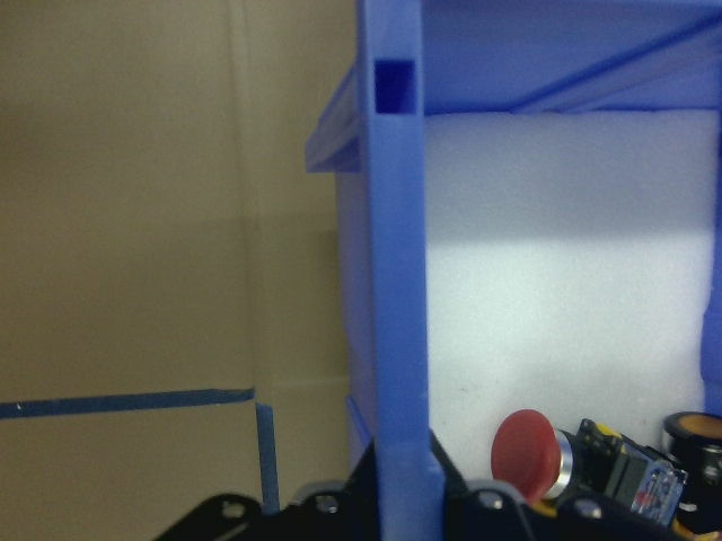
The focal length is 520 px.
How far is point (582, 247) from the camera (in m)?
0.28
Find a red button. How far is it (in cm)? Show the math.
Location: (529, 450)
Endpoints: (496, 431), (558, 474)
Size in the image = √((558 - 496)² + (474 - 431)²) = 75 px
Physical size ≈ 4.0 cm
Depth = focal length × physical size / size in the image = 520 × 4.0 / 75 = 27.7 cm
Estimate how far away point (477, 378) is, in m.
0.28
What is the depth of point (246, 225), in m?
0.31
